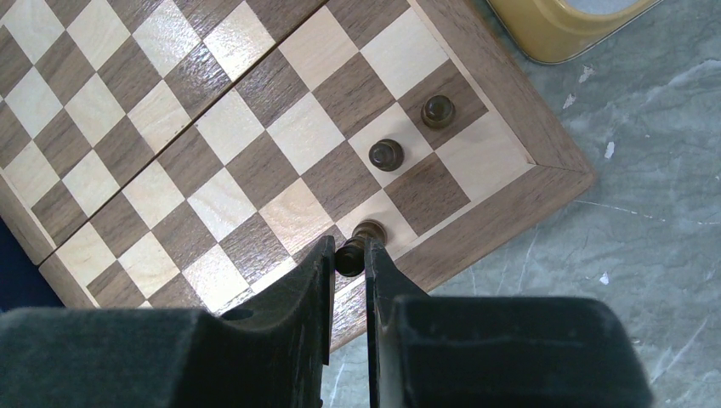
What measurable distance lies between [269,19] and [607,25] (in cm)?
14.7

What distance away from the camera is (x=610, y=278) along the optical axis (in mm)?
192

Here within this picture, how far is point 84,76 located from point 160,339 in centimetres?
23.9

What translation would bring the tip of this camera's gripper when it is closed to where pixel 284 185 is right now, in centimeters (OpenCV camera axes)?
(-3.7, -2.7, 4.2)

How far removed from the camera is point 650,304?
0.189 m

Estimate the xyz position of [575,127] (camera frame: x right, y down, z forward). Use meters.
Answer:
(0.105, -0.038, 0.186)

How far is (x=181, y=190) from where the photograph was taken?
20.3 centimetres

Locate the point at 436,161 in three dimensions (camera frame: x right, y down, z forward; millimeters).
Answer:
(33, -20, 176)

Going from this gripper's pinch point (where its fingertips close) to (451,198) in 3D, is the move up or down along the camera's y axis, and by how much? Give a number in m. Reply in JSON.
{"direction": "up", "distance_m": 0.020}

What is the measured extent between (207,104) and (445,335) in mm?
196

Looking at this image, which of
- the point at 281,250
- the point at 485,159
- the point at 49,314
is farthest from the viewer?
the point at 281,250

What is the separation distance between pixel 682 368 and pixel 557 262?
0.274 ft

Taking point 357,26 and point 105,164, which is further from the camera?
point 105,164

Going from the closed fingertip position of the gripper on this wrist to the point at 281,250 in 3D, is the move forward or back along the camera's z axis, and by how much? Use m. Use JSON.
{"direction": "forward", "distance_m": 0.048}

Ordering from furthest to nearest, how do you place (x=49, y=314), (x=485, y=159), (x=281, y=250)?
1. (x=281, y=250)
2. (x=485, y=159)
3. (x=49, y=314)

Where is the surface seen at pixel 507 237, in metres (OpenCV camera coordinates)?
(0.067, 0.017, 0.175)

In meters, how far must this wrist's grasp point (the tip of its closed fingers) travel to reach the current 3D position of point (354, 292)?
0.052

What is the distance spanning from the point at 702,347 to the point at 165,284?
0.957 feet

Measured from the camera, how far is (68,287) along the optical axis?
0.742ft

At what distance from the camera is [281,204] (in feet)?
0.634

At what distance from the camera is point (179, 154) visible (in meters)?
0.200

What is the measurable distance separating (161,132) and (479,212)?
0.173 meters

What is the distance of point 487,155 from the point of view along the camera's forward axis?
0.562ft

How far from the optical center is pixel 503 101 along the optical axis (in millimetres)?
167

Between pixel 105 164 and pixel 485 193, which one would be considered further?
pixel 105 164

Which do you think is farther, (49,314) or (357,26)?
(357,26)

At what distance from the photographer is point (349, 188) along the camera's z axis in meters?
0.185
